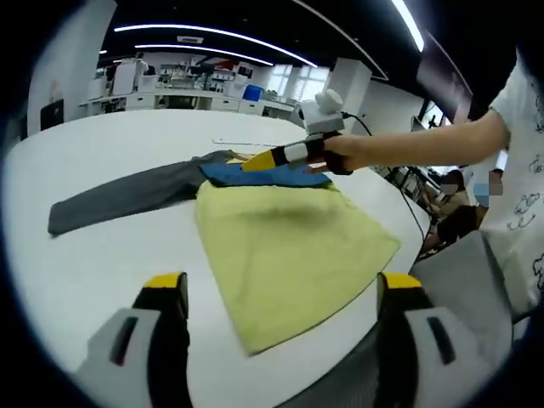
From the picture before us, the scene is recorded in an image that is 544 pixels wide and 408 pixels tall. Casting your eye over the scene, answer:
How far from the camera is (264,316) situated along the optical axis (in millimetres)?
158

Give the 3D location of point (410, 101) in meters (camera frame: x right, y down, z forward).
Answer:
(3.613, -2.711, 3.446)

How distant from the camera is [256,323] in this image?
149 millimetres

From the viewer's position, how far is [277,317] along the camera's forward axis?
161mm

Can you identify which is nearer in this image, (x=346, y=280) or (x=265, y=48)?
(x=346, y=280)

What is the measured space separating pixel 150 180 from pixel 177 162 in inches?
3.57

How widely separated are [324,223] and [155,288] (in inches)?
11.66

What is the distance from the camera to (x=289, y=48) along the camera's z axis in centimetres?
408.1

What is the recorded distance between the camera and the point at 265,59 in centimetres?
530.2

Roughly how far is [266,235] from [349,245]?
151 mm

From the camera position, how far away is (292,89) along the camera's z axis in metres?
5.587

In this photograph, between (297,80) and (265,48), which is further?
(297,80)

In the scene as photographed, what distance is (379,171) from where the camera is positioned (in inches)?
95.59

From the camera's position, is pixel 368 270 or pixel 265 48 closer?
pixel 368 270

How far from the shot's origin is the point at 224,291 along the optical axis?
169mm

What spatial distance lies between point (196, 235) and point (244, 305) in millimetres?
113

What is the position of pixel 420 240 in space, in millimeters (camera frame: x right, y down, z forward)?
(410, 120, 396)

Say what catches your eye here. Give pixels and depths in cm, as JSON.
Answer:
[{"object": "garment", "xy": [289, 246], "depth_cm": 25.4}]
